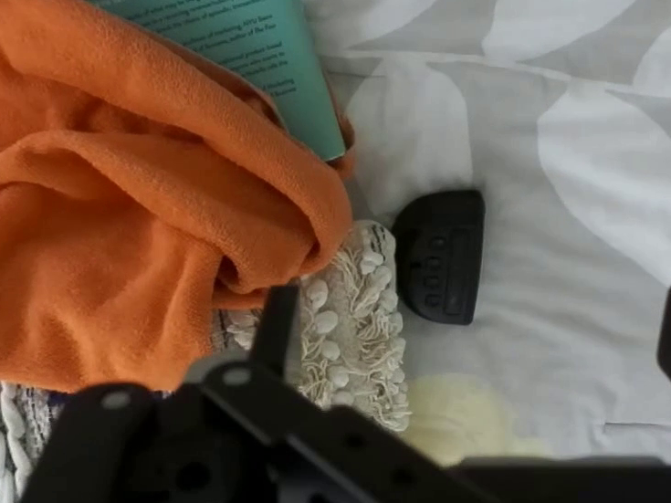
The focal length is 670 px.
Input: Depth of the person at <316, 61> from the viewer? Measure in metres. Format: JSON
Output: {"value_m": null}
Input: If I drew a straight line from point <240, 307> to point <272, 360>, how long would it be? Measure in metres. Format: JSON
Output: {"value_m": 0.260}
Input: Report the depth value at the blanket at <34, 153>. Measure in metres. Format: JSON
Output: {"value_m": 0.355}
